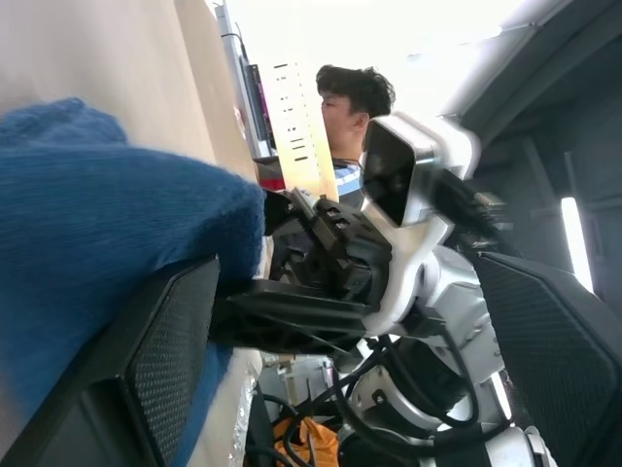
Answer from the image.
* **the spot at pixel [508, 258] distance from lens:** 8.9cm
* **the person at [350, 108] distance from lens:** 94.7cm
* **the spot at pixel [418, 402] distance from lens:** 25.7cm
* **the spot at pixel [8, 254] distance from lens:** 6.7cm
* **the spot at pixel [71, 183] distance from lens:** 7.3cm
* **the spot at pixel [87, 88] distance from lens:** 14.3cm
